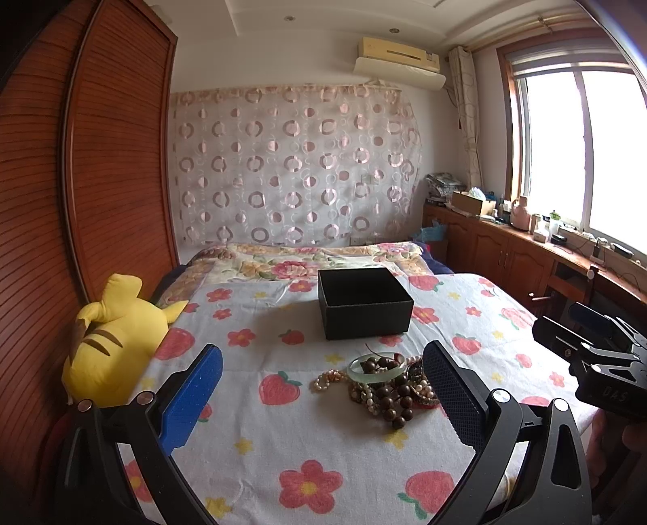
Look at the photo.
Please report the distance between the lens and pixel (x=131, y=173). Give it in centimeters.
74 cm
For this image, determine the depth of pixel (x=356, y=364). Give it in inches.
12 in
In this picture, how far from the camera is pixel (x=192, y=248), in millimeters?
2120 mm
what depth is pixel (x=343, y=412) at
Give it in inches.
9 in
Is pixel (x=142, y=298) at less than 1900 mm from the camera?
yes
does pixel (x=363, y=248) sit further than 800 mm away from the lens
yes
